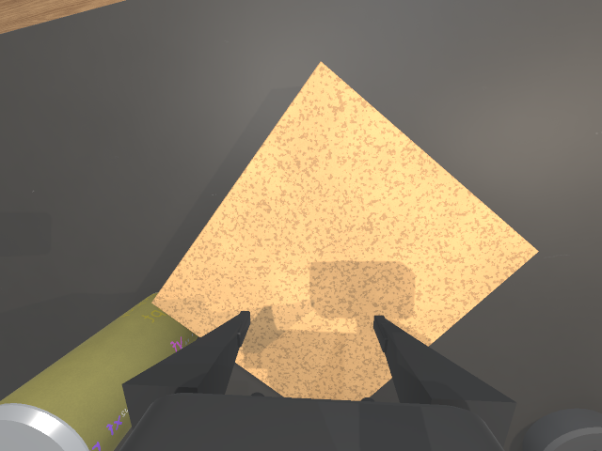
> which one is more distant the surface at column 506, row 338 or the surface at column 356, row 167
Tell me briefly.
I think the surface at column 506, row 338.
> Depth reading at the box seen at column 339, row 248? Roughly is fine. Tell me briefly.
7 inches from the camera.
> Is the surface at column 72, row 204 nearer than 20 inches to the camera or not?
yes
